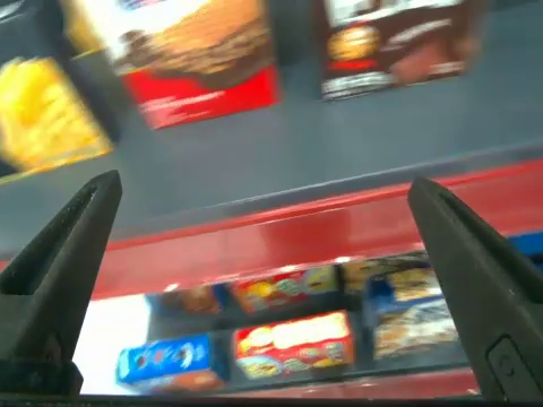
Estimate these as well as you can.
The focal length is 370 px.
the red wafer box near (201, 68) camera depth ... 24.1 centimeters
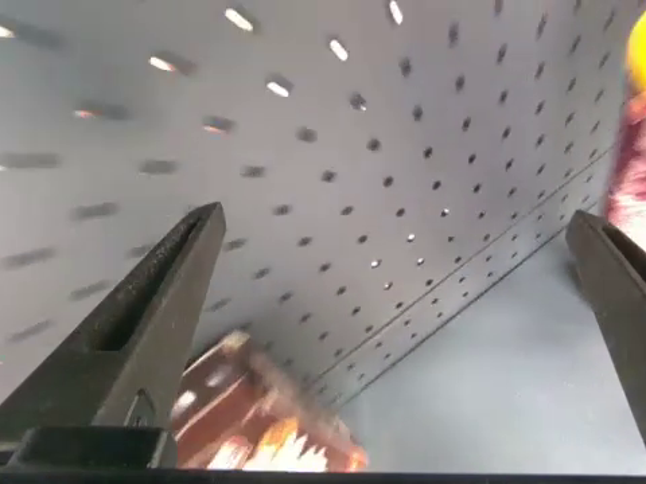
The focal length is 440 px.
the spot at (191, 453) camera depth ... 18.3 centimeters
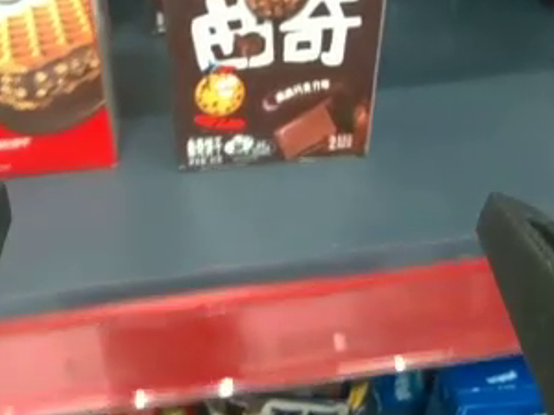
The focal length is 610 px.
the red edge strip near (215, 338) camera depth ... 22.9 centimeters
